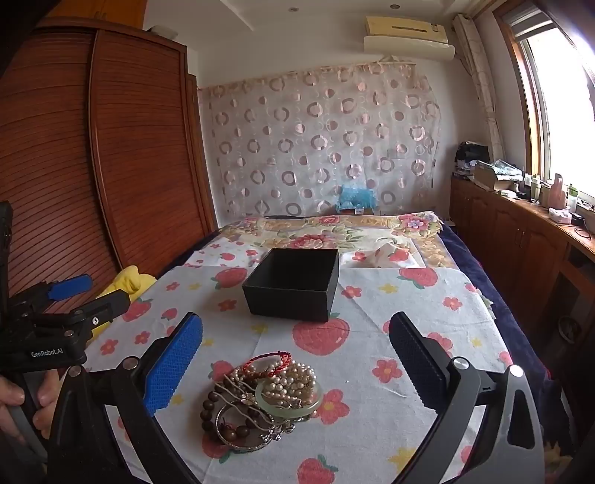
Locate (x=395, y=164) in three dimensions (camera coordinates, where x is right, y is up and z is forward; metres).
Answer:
(0.911, 0.804, 1.873)

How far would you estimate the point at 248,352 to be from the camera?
0.937ft

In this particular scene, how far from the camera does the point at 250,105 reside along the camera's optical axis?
74.43 inches

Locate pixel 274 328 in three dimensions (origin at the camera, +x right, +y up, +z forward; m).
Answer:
(-0.032, -0.115, 0.324)

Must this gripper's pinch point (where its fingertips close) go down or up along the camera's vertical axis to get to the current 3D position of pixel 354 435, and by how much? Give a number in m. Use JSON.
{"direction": "down", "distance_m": 0.143}

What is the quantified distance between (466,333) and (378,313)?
0.142 meters

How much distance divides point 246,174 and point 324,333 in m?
2.177

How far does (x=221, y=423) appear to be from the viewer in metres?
0.183

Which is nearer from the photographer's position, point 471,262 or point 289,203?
point 471,262

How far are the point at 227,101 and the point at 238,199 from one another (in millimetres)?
1072

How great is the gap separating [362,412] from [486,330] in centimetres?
22.0

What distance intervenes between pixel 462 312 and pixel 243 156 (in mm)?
2278

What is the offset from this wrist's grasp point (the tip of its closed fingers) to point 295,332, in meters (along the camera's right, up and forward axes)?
(-0.002, -0.079, 0.183)

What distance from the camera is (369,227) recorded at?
4.398ft

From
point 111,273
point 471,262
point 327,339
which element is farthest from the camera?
point 471,262

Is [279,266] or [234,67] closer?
[279,266]

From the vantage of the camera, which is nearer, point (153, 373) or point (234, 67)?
point (153, 373)

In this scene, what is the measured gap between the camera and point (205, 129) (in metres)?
2.059

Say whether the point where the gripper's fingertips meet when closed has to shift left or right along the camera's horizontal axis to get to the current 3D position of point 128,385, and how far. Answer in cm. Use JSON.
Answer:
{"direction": "left", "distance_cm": 5.6}

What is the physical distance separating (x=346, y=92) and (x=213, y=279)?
6.651 feet

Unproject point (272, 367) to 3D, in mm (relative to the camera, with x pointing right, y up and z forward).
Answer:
(-27, -132, 237)

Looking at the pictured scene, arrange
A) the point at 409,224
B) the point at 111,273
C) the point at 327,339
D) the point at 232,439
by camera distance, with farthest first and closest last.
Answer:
the point at 409,224, the point at 111,273, the point at 327,339, the point at 232,439

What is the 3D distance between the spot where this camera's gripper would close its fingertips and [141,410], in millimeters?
99

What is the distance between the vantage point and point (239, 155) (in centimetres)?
213.7

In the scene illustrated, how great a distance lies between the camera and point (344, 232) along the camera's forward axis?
1.336 m

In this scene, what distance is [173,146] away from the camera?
3.588 ft

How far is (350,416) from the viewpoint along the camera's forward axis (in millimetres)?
185
